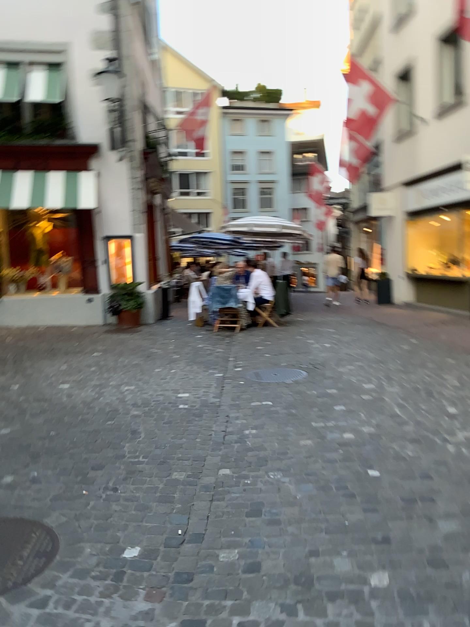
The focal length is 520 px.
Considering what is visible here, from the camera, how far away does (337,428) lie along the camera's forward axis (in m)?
3.98

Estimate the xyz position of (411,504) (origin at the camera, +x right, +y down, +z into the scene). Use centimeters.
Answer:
(94, 105, 275)

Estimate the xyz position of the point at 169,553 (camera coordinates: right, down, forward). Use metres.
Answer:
(-0.30, 1.14, 2.39)

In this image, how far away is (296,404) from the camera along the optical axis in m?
4.69

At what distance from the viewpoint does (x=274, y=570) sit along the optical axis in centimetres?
224

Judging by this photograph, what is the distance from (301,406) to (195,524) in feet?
6.96

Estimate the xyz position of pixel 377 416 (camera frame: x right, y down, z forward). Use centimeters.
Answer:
(116, 89, 422)

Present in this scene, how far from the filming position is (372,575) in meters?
2.17

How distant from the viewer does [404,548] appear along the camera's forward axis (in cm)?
235

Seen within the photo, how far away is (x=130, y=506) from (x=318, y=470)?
1.17m

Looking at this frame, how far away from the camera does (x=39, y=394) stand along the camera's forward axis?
197 inches

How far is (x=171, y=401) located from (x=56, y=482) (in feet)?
5.94

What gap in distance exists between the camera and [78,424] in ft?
13.8

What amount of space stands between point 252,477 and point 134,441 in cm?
108

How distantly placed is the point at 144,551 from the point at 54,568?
398 millimetres

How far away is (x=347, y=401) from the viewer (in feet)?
15.3

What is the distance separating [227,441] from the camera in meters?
3.86
